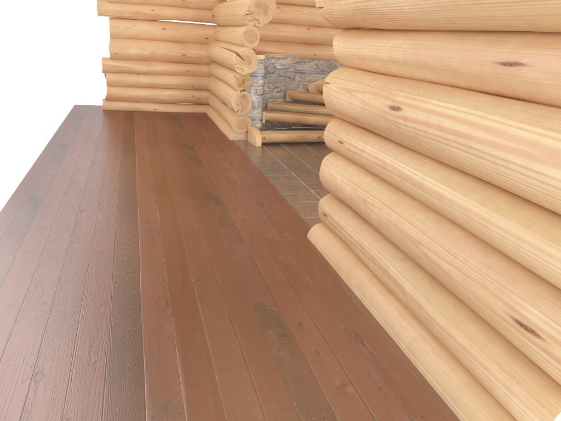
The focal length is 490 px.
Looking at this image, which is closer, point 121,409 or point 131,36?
point 121,409

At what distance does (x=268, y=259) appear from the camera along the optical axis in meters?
4.27

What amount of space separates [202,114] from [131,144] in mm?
3588

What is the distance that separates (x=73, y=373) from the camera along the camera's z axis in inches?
107

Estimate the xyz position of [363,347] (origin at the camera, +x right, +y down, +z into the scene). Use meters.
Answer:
(0.54, 0.88, 3.14)

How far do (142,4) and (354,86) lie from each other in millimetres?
8293

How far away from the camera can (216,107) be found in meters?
10.4

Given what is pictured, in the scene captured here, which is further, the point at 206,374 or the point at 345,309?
the point at 345,309

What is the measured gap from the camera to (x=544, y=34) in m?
2.30

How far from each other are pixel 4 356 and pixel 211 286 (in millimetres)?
1435

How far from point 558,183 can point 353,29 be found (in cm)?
279

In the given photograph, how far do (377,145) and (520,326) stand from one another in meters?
1.77

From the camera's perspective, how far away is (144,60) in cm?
1087

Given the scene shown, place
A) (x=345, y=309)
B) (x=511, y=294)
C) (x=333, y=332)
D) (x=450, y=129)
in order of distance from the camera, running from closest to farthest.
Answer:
(x=511, y=294), (x=450, y=129), (x=333, y=332), (x=345, y=309)

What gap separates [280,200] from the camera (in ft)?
19.0

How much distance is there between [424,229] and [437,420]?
1079 millimetres

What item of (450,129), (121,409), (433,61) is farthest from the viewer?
(433,61)

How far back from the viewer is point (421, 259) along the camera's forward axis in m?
3.01

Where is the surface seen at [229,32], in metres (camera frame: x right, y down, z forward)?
(-0.97, -3.42, 9.31)

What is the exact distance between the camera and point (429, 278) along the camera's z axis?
312 centimetres

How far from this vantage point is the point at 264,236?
15.6 ft

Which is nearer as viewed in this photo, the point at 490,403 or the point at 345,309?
the point at 490,403

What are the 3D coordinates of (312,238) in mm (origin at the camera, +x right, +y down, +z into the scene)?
(305, 268, 4709)
